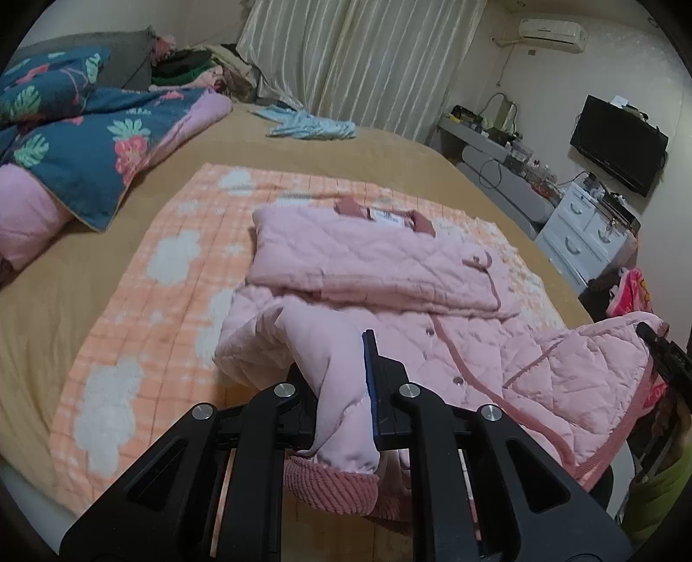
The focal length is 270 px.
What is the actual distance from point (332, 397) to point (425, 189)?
3.138 feet

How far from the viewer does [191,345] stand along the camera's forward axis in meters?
0.280

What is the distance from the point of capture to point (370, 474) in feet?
0.213

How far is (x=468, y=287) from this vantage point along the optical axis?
1.404 ft

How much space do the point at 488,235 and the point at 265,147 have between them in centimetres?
82.0

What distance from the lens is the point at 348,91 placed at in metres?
2.221

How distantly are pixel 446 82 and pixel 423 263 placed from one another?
2883 millimetres

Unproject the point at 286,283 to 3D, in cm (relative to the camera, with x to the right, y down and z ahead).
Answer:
(-7.6, 1.1, 34.1)

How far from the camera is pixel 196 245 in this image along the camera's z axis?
16.43 inches

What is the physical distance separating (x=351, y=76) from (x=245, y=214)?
2453 millimetres

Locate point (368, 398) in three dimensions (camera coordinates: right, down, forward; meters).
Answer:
(0.007, 0.040, 0.079)

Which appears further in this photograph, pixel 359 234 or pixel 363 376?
pixel 359 234

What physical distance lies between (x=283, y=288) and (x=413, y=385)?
288 millimetres

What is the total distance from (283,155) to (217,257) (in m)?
0.553

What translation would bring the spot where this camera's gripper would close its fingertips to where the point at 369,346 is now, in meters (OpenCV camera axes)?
(0.010, -0.007, -0.028)

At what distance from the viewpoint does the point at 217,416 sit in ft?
0.221

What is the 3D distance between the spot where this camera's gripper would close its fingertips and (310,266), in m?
0.233

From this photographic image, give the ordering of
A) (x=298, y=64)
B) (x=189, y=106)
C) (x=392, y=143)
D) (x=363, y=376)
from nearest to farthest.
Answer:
(x=363, y=376) < (x=189, y=106) < (x=392, y=143) < (x=298, y=64)

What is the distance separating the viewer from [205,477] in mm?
48

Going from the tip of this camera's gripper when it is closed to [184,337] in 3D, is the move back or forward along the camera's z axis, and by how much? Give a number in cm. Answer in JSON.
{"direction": "forward", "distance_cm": 15.4}

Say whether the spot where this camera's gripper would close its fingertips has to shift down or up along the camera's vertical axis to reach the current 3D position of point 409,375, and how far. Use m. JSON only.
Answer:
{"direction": "down", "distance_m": 0.088}

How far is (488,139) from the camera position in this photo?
1.914 m

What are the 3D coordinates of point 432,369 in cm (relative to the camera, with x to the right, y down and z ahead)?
(11.3, 12.3, 31.9)

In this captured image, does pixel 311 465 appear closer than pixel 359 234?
Yes

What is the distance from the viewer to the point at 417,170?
109.2 centimetres

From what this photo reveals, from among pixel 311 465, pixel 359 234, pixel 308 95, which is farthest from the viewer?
pixel 308 95
